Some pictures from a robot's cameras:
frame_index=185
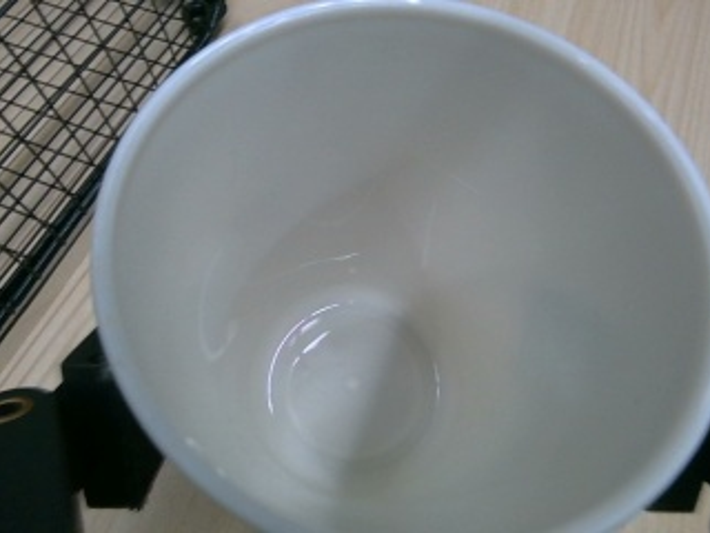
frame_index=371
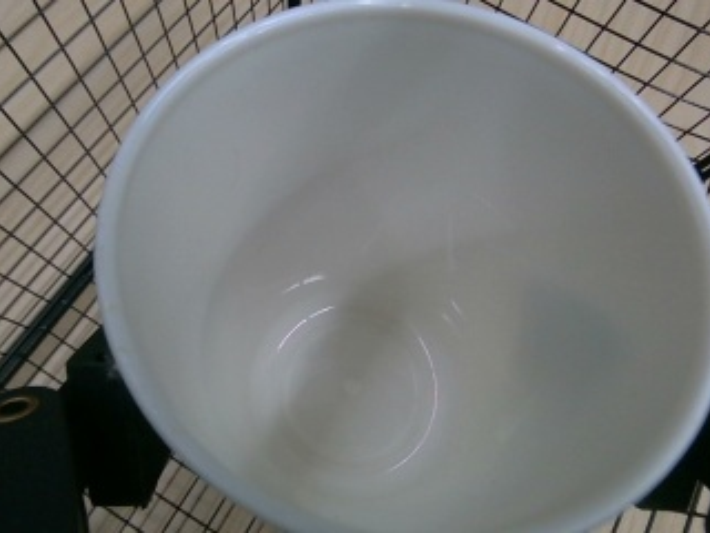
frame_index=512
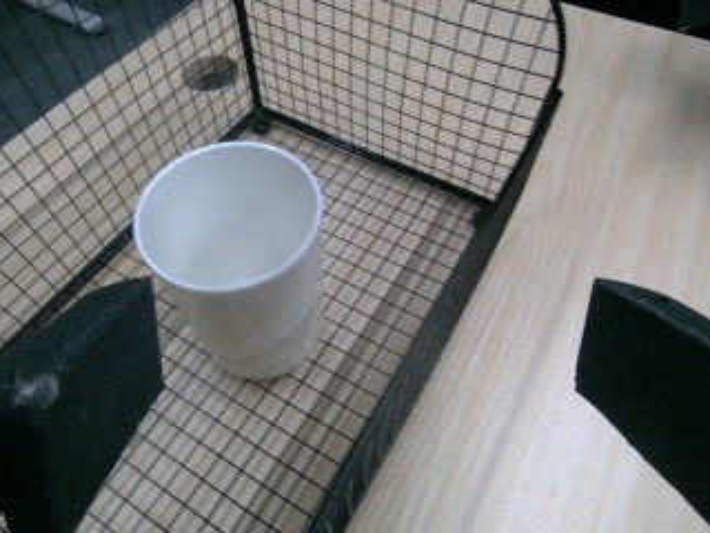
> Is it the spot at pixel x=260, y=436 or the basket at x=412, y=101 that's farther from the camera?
That's the basket at x=412, y=101.
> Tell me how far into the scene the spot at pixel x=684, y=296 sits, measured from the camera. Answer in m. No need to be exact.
0.29 m from the camera.
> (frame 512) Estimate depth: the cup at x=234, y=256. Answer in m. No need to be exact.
Approximately 0.25 m.
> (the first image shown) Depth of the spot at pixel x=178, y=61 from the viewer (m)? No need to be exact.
0.19 m, roughly.
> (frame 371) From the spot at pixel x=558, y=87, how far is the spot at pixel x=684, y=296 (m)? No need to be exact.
0.03 m or so.
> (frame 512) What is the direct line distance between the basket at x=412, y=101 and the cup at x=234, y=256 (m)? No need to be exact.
0.21 m or so.
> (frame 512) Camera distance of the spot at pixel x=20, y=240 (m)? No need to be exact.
It's roughly 0.30 m from the lens.
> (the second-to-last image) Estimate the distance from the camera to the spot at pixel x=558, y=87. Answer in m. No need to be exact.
0.07 m.
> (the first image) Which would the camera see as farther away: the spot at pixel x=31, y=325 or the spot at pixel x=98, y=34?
The spot at pixel x=98, y=34 is further.
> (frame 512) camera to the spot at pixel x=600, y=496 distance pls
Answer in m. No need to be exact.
0.23 m from the camera.
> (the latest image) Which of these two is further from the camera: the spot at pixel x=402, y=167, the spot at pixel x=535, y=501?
The spot at pixel x=402, y=167 sits farther back.
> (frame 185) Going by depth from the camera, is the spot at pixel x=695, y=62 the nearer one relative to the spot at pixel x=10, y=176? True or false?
false
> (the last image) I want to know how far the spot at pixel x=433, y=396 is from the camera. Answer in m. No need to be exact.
0.26 m, roughly.
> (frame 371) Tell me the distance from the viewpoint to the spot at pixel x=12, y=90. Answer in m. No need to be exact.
The spot at pixel x=12, y=90 sits about 0.23 m away.
